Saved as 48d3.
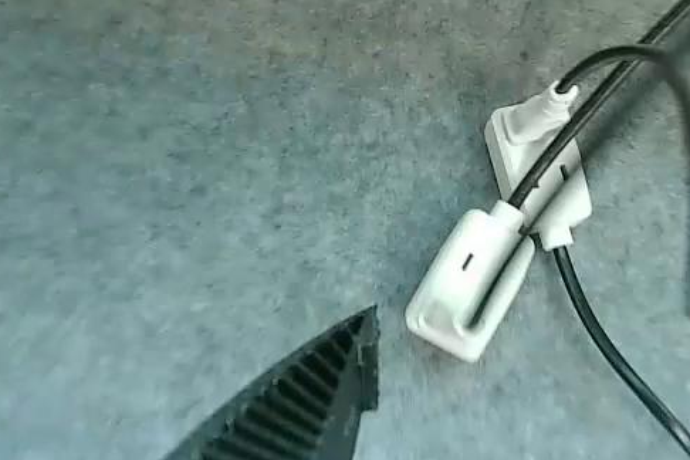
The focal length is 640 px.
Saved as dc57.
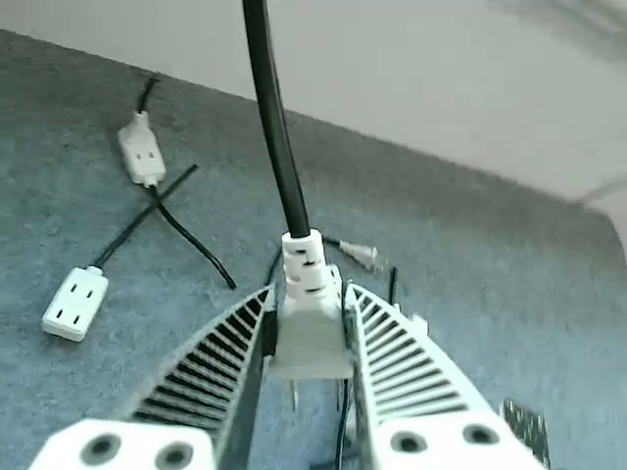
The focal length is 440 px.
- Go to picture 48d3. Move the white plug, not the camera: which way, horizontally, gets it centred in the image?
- Left
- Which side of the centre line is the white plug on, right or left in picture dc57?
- Left
